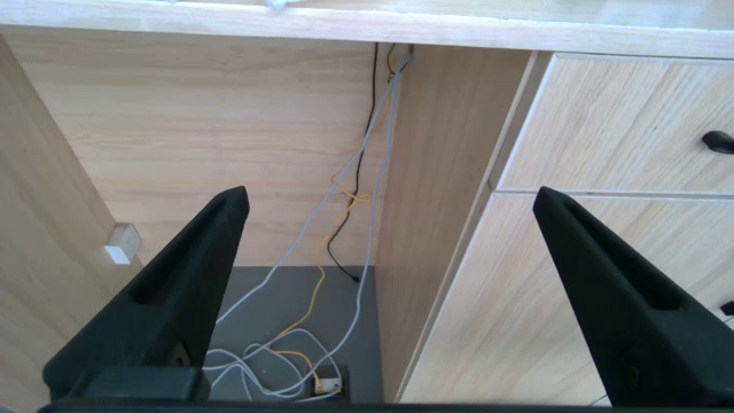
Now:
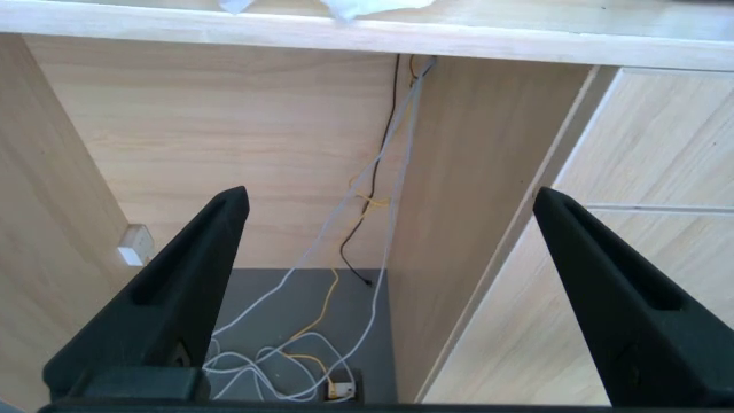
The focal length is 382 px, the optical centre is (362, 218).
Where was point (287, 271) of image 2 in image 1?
[271, 268]
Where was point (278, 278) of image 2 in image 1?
[262, 275]
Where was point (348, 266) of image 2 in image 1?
[335, 263]
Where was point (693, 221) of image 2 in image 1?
[648, 207]
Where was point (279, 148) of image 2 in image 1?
[262, 145]
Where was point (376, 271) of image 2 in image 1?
[361, 267]
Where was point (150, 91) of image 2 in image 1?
[132, 89]
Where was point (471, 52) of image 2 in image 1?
[408, 39]
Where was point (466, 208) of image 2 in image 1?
[435, 199]
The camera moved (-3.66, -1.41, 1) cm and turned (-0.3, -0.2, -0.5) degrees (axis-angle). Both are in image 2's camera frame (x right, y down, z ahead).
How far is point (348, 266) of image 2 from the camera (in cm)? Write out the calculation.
Same point in image 1: (335, 263)
Lens distortion: small
With the camera's turn undone = (335, 263) rotated by (0.3, 0.2, 0.5) degrees = (336, 261)
Shift in x = 336 - 348 = -12 px
Pixels from centre = 336 - 362 = -26 px
Depth = (focal length * move right - pixels from centre * move ahead) / shift = (382 * (-3.66) - (-26) * 1) / (-12) = (-1398.12 - (-26)) / (-12) = -1372.12 / (-12) = 114.3 cm
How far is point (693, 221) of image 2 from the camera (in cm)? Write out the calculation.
Same point in image 1: (648, 207)
Lens distortion: small
With the camera's turn undone = (648, 207) rotated by (0.3, 0.2, 0.5) degrees = (650, 207)
Shift in x = 650 - 693 = -43 px
Pixels from centre = 650 - 362 = 288 px
Depth = (focal length * move right - pixels from centre * move ahead) / shift = (382 * (-3.66) - 288 * 1) / (-43) = (-1398.12 - 288) / (-43) = -1686.12 / (-43) = 39.2 cm
